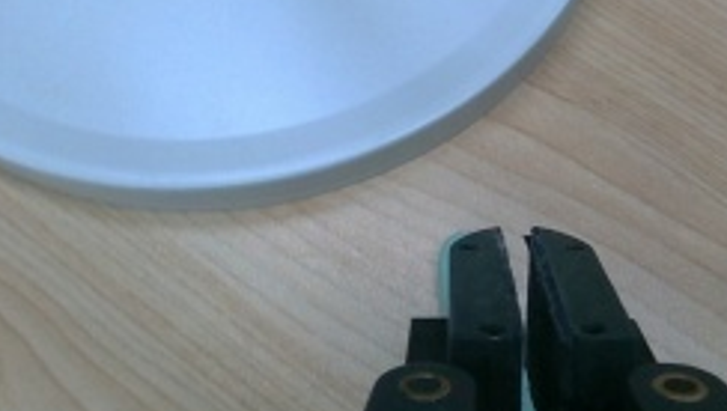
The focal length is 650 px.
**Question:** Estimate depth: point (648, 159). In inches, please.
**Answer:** 5.9in

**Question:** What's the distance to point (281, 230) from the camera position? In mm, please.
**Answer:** 154mm

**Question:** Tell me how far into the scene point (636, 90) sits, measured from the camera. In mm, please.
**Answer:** 156mm

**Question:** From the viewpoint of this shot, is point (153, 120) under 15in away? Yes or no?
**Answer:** yes

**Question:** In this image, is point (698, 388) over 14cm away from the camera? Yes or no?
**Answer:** no

